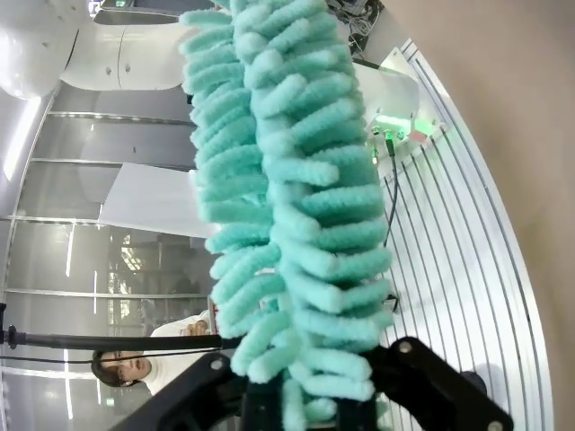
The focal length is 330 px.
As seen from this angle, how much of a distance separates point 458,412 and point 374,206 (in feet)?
0.22

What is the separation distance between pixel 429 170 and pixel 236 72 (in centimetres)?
52.6

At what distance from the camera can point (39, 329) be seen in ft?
5.98

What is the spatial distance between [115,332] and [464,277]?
2.45 meters

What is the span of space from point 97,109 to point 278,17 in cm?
343.8

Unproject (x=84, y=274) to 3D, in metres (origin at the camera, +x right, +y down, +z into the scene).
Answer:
(-1.611, 0.413, 2.170)

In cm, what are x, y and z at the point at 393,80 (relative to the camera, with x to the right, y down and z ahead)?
(20.7, -27.7, 56.5)

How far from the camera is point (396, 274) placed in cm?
63.3

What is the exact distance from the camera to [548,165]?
0.24m

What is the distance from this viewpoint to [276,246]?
105 mm

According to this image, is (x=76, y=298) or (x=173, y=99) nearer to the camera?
(x=76, y=298)

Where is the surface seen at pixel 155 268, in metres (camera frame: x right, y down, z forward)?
(-1.089, 0.380, 2.490)

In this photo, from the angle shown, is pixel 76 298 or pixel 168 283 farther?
pixel 168 283

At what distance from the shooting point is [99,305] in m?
2.15

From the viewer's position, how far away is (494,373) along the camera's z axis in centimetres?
39.8

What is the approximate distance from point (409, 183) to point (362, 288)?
0.56 metres

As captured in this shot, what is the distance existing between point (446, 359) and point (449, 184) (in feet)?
1.03

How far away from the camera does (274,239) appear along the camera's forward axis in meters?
0.10

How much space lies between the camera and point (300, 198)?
0.10 metres

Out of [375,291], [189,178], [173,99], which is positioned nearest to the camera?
[375,291]

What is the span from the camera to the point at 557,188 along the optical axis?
230 mm

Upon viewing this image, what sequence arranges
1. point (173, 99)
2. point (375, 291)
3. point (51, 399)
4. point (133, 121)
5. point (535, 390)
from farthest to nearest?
point (173, 99) > point (133, 121) > point (51, 399) > point (535, 390) > point (375, 291)

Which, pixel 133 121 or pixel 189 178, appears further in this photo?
pixel 133 121
